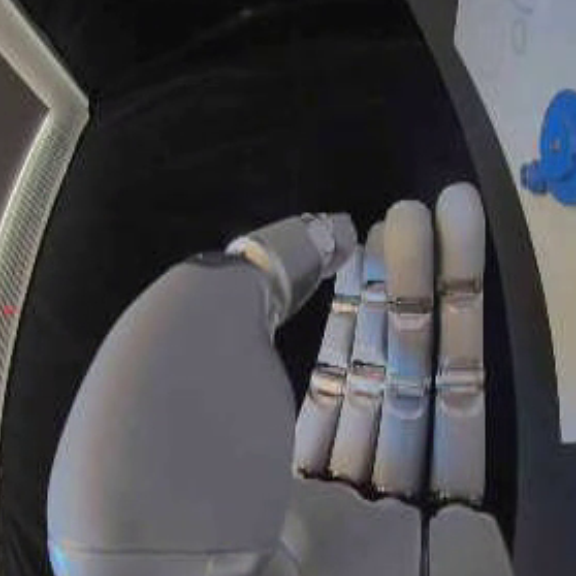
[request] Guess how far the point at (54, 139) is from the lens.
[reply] Roughly 1.23 meters.
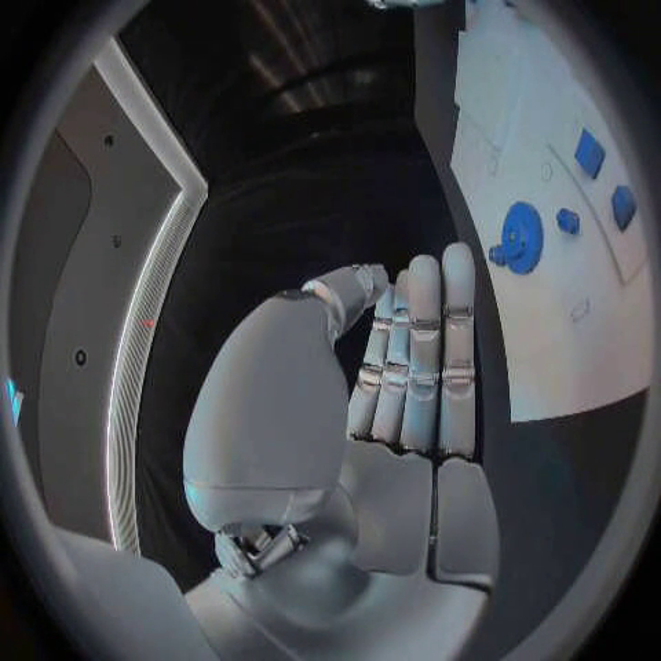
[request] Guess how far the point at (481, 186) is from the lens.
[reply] Roughly 0.19 meters.
